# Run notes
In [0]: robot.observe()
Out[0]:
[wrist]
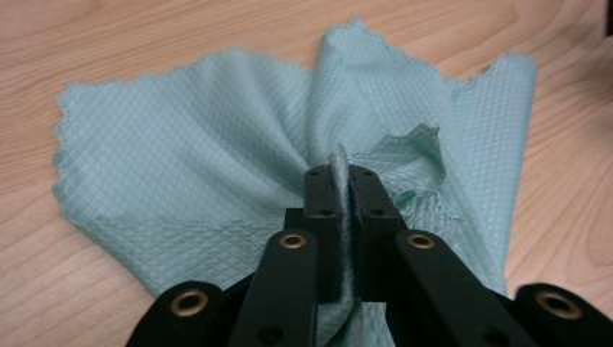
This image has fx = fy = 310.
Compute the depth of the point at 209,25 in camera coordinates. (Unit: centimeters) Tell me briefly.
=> Somewhere near 16.2 centimeters.
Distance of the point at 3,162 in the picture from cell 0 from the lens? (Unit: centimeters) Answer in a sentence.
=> Its depth is about 11.5 centimeters.
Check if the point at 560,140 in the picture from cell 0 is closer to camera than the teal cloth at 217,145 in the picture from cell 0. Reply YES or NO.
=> NO
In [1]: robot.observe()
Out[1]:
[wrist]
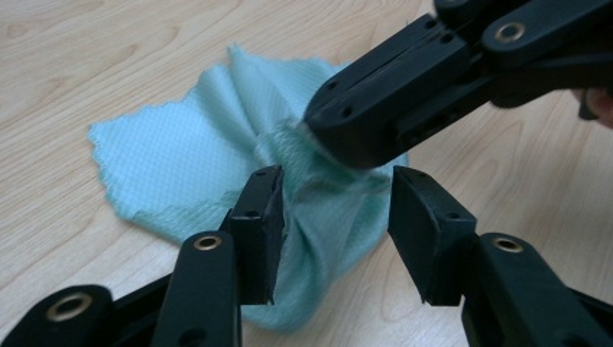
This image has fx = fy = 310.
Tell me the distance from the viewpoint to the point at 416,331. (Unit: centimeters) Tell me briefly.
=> Roughly 13.7 centimeters from the viewpoint.
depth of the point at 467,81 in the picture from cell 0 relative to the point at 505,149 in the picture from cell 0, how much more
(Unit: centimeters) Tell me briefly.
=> 2.3 centimeters behind.
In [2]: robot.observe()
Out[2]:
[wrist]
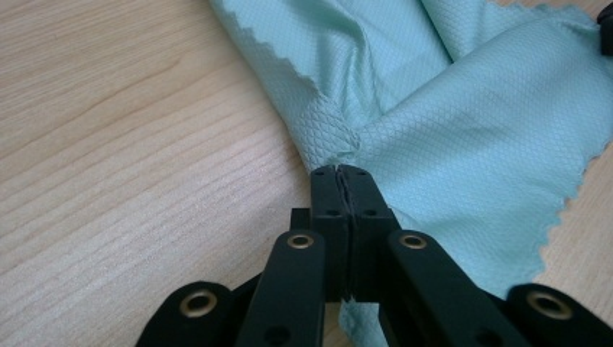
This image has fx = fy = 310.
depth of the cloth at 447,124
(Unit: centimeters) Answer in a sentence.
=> It's roughly 13.8 centimeters from the lens.
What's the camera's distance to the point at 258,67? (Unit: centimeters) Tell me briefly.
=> 15.1 centimeters.
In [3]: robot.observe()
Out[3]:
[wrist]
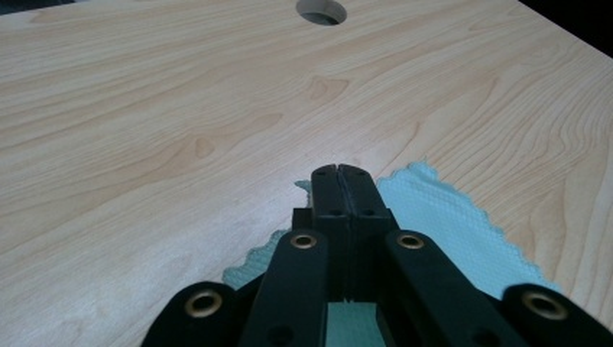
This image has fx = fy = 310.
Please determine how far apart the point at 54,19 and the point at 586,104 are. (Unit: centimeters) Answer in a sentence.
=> I'd say 45.3 centimeters.
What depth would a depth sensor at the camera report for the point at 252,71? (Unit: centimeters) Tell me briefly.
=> 24.0 centimeters or so.
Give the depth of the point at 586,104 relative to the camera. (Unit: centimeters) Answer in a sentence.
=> It's roughly 28.4 centimeters from the lens.
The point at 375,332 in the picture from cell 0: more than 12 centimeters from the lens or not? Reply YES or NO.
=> NO
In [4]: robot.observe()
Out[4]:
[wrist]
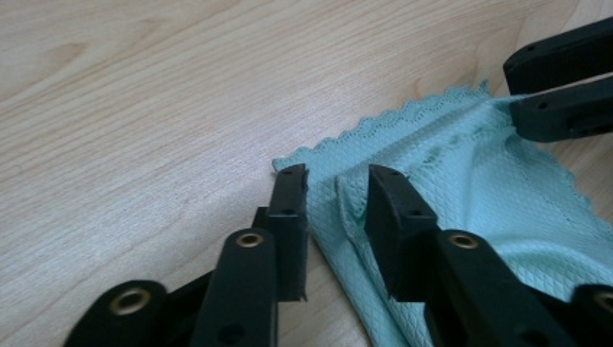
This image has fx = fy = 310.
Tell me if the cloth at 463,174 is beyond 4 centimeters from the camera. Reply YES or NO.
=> YES
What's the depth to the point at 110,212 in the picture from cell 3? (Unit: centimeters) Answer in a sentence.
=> I'd estimate 16.4 centimeters.
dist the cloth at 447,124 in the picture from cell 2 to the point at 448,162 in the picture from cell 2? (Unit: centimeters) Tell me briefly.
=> Roughly 1.7 centimeters in a straight line.
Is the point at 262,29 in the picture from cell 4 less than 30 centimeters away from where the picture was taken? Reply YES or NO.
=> YES
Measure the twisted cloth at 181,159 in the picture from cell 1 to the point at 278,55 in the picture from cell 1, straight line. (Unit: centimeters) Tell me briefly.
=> approx 10.7 centimeters
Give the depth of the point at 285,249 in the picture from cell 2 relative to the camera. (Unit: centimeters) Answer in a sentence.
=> The camera is 7.0 centimeters from the point at 285,249 in the picture from cell 2.
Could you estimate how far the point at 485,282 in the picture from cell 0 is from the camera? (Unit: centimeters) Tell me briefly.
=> Looks like 9.5 centimeters.
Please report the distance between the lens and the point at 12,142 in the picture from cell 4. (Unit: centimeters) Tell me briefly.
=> Somewhere near 12.0 centimeters.
